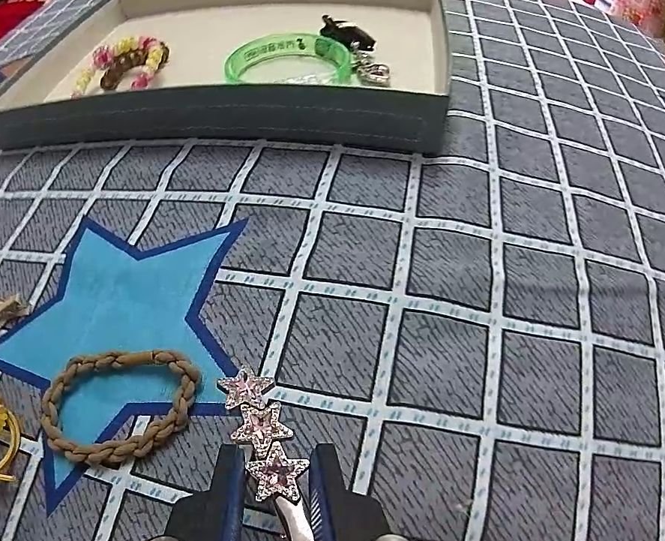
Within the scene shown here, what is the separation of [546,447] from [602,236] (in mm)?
109

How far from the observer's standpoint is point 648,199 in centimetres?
21.0

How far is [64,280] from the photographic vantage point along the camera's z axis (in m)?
0.183

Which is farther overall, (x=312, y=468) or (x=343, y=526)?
(x=312, y=468)

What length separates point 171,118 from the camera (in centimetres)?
22.6

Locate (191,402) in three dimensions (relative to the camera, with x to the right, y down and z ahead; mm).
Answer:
(-47, 44, 146)

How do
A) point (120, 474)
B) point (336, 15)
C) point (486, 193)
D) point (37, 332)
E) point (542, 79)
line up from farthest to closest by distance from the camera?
point (336, 15) → point (542, 79) → point (486, 193) → point (37, 332) → point (120, 474)

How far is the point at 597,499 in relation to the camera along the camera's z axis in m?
0.125

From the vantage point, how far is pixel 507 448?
0.453 feet

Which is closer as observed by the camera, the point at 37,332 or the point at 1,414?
the point at 1,414

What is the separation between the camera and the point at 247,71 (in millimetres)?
270

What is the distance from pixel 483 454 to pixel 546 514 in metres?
0.031

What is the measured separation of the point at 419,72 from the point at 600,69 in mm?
165

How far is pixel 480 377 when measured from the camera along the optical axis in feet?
0.503

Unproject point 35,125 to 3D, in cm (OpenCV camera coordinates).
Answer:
(-17.8, -9.8, 23.4)

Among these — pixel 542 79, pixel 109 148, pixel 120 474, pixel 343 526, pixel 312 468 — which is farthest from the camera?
pixel 542 79

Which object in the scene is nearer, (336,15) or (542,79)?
(542,79)

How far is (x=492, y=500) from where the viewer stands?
0.128 m

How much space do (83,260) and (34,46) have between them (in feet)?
1.214

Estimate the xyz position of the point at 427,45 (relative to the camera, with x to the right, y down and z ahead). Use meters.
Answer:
(0.071, -0.161, 0.297)

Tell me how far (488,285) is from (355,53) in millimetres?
171

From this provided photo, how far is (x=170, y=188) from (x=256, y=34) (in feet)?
0.559

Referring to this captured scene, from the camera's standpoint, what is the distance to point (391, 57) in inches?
11.16
